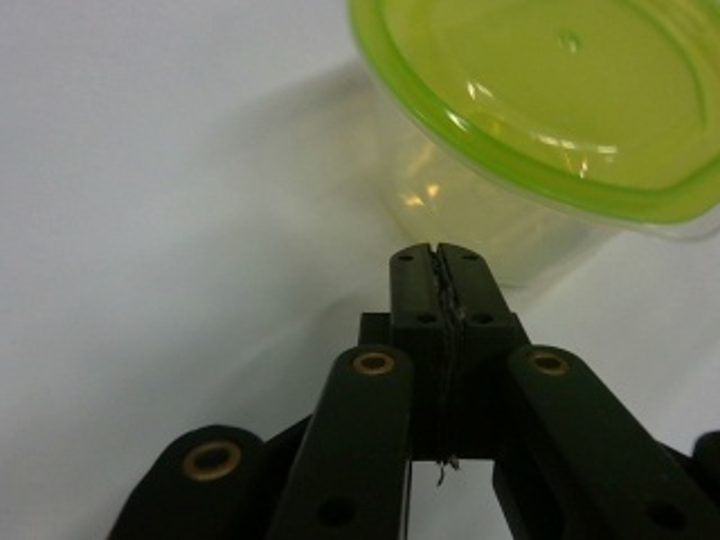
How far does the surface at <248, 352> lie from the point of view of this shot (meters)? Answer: 0.133 m
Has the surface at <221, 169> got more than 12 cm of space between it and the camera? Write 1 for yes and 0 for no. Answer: 1
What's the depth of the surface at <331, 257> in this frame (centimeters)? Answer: 15.0 cm
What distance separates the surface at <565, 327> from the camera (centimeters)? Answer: 14.5 cm
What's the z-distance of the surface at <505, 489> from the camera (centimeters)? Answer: 7.3 cm
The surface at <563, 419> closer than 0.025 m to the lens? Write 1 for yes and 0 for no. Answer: 0
